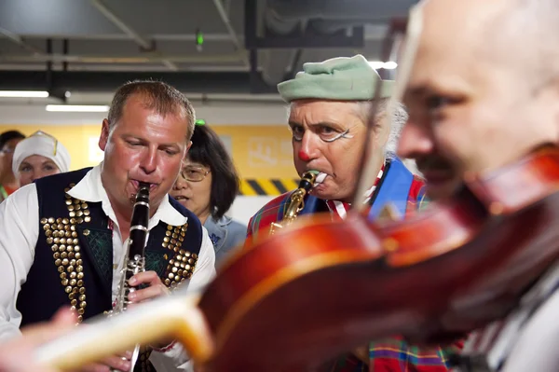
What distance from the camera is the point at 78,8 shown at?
271 inches

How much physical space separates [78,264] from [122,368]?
2.04 feet

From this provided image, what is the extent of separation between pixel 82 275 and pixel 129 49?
22.7ft

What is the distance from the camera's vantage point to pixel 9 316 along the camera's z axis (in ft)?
6.46

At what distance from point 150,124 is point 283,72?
515 centimetres

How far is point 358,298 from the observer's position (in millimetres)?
578

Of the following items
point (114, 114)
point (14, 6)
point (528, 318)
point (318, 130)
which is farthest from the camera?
point (14, 6)

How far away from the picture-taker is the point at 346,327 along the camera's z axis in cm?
59

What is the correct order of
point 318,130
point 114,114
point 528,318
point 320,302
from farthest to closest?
point 114,114
point 318,130
point 528,318
point 320,302

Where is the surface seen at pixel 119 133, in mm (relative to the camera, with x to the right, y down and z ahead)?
(-515, -168, 2135)

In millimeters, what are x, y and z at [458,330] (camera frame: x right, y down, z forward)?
(186, 150, 688)

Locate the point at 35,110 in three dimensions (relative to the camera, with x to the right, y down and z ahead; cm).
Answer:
(-363, -112, 987)

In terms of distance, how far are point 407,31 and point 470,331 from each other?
33 centimetres

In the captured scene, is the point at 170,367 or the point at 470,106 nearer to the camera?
the point at 470,106

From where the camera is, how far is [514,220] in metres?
0.59

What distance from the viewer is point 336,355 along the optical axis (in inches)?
25.9

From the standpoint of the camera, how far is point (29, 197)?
211 centimetres

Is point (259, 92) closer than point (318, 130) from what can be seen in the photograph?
No

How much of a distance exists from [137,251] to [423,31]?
1396 mm

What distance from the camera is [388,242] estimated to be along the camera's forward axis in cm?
58

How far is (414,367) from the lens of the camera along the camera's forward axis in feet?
4.72

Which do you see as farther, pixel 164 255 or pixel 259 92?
pixel 259 92

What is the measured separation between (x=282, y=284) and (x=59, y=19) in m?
6.80
